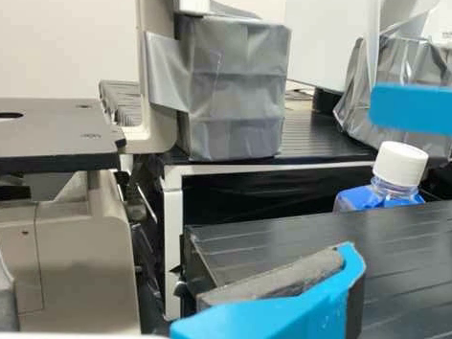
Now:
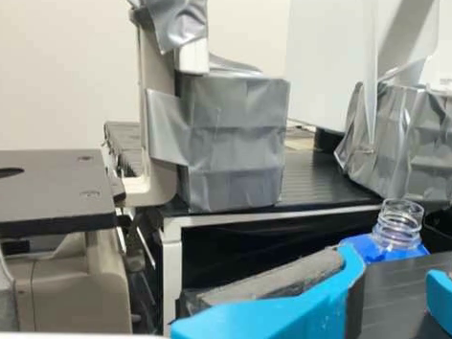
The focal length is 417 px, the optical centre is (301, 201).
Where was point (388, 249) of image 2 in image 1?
[386, 198]
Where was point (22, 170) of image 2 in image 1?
[22, 115]
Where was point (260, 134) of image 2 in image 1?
[261, 83]
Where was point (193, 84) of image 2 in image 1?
[193, 27]
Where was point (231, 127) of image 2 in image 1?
[231, 74]
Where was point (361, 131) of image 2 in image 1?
[361, 86]
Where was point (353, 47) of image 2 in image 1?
[355, 2]
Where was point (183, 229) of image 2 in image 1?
[184, 177]
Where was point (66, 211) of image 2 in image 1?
[68, 150]
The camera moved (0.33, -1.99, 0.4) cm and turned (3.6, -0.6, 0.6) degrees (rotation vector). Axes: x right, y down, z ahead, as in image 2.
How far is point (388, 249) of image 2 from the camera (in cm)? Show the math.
Same point in image 1: (386, 198)
Lens distortion: small
With the camera's turn undone = (386, 198) rotated by (-3.6, 0.6, -0.6) degrees = (391, 223)
Parallax in y = 223 − 249 = -26 px
Pixels from centre = 223 − 201 = 22 px
Depth = (focal length × move down − pixels from centre × move ahead) ÷ parallax = (417 × (-1.99) − 22 × 0.4) ÷ (-26) = (-829.83 − 8.8) ÷ (-26) = -838.63 ÷ (-26) = 32.3 cm
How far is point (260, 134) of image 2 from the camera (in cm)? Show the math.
Same point in image 1: (261, 83)
Lens distortion: small
With the camera's turn undone = (261, 83) rotated by (-3.6, 0.6, -0.6) degrees = (265, 111)
Parallax in y = 111 − 134 = -23 px
Pixels from centre = 111 − 201 = -90 px
Depth = (focal length × move down − pixels from centre × move ahead) ÷ parallax = (417 × (-1.99) − (-90) × 0.4) ÷ (-23) = (-829.83 − (-36)) ÷ (-23) = -793.83 ÷ (-23) = 34.5 cm
